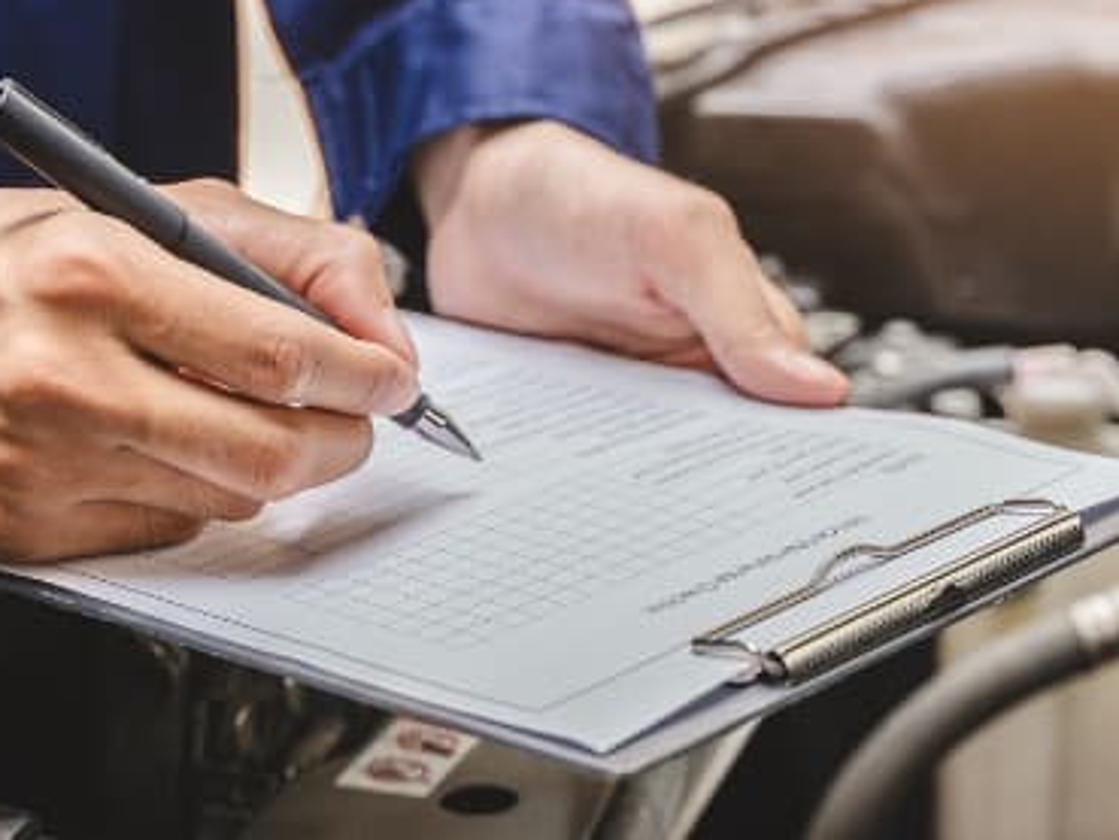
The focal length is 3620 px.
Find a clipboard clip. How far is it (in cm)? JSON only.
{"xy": [896, 601], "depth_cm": 77.0}
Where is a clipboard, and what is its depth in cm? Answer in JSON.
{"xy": [747, 635], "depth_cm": 76.3}
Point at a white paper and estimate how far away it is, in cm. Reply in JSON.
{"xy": [541, 538], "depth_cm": 83.2}
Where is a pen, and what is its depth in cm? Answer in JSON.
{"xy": [156, 219], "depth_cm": 84.2}
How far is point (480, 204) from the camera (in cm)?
106.2
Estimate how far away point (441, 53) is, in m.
1.086
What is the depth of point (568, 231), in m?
1.033
